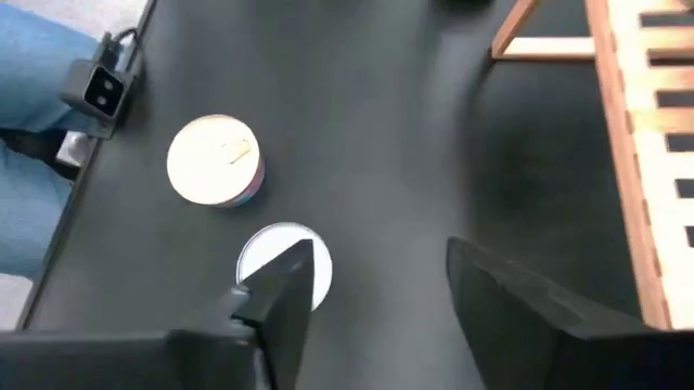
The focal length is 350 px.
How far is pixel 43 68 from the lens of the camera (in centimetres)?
45.5

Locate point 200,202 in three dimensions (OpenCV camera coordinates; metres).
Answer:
(-0.130, 0.006, 0.316)

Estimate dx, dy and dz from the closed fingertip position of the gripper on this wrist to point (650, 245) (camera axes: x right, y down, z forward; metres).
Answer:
(0.154, 0.009, 0.079)

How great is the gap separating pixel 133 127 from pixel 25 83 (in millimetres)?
205

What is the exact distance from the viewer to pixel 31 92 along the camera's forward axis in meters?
0.458

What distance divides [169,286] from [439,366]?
272mm

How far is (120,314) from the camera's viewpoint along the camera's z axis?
34.2 centimetres

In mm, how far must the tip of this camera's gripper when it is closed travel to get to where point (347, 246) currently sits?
248

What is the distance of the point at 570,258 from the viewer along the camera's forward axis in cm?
35.1

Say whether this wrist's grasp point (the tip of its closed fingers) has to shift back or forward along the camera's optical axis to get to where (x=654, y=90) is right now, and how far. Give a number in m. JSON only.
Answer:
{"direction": "forward", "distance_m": 0.095}

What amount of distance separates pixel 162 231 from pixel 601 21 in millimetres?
405

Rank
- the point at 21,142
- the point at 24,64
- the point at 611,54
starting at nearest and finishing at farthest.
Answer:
1. the point at 611,54
2. the point at 24,64
3. the point at 21,142

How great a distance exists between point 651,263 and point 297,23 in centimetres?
39.5

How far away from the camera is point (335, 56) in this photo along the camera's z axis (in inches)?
15.83

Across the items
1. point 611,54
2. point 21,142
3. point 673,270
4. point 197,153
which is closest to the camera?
point 673,270

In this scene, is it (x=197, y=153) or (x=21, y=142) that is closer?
(x=197, y=153)

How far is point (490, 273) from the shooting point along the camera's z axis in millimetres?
78

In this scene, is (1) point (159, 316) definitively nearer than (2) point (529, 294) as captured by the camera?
No

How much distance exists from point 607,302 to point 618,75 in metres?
0.239

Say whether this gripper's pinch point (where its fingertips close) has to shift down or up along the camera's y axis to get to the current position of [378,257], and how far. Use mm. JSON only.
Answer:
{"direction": "down", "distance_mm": 43}

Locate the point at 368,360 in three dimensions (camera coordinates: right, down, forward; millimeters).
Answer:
(22, 155, 331)

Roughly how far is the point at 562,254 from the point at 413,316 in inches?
6.45

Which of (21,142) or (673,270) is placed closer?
(673,270)

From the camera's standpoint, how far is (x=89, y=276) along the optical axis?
35.0 cm

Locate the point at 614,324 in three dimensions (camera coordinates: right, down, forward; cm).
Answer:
(4.4, 2.1, 5.7)

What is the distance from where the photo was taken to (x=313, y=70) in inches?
15.68

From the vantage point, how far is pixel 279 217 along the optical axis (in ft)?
1.186
